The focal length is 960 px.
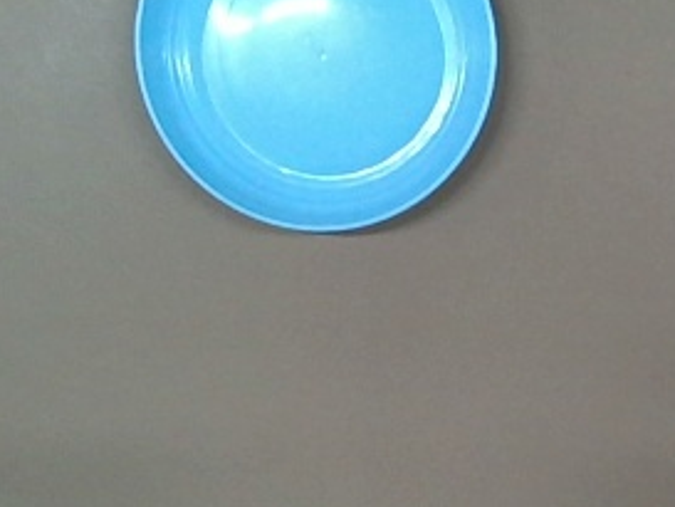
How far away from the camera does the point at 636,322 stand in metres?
0.556

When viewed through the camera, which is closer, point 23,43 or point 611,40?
point 611,40

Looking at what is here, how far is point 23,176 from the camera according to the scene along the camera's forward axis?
1.986 feet

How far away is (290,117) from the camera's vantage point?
56.7cm

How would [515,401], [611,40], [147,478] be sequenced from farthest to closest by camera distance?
[147,478], [515,401], [611,40]

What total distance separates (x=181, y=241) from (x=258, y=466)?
14.5 centimetres

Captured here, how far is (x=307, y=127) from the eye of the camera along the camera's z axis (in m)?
0.566

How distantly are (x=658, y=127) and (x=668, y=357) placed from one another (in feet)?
0.454

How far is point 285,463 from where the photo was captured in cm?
60.2

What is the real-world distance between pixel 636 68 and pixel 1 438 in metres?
0.446

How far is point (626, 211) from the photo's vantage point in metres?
0.549

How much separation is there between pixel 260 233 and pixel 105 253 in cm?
9.4

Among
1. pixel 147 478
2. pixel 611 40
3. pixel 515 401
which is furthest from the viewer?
pixel 147 478

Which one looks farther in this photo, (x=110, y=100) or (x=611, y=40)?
(x=110, y=100)

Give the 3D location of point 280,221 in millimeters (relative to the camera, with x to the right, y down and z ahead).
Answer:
(-30, -18, 565)

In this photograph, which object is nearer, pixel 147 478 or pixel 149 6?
pixel 149 6

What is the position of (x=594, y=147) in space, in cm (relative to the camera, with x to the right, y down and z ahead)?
(15.0, -6.3, 54.8)

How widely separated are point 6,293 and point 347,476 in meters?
0.232

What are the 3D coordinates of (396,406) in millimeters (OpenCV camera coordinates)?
(37, 94, 586)

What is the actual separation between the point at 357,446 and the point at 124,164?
0.217m

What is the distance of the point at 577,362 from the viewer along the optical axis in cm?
56.5

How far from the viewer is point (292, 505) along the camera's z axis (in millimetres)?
605

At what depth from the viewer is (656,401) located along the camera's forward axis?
0.560m
